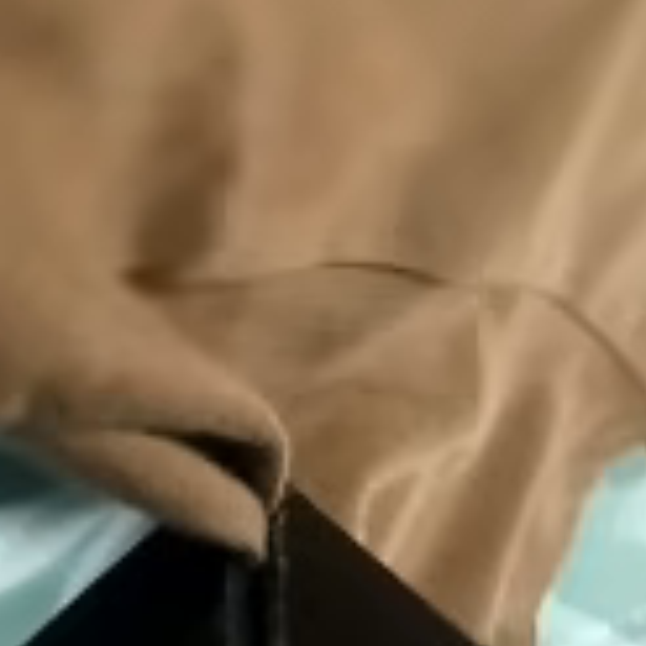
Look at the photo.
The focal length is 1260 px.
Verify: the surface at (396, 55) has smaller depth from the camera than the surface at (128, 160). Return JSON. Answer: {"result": false}
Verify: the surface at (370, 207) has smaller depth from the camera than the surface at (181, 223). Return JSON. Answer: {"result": false}
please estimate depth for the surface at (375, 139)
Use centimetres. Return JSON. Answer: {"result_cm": 17.4}
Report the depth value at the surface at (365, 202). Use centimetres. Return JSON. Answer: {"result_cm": 17.9}
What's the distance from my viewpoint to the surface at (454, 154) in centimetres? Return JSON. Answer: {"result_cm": 18.8}
